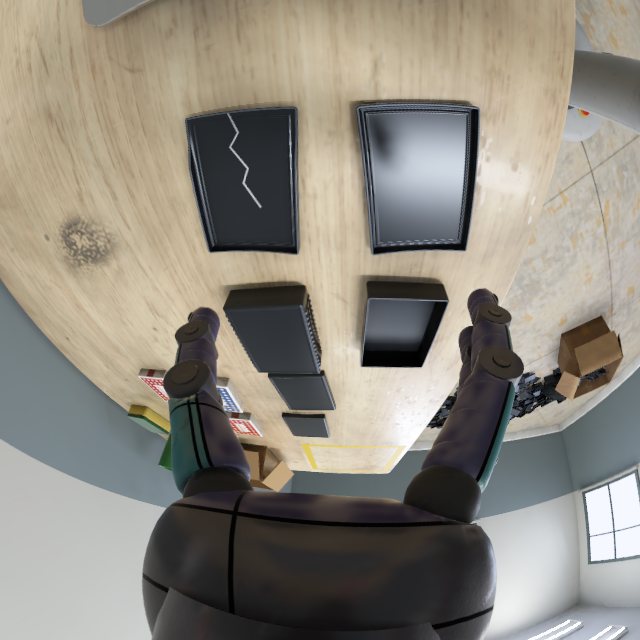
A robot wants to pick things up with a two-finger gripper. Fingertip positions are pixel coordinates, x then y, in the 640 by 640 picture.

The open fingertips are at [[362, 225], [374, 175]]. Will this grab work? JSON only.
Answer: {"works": false, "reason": "too_narrow"}

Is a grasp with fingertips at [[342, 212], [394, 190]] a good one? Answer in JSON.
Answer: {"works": true}

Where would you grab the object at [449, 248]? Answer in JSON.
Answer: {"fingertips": [[347, 185], [486, 183]]}

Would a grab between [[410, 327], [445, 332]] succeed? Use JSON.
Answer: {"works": true}

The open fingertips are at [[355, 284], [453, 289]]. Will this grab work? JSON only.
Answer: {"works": true}

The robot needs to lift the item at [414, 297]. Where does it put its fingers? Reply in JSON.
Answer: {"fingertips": [[418, 324], [443, 325]]}

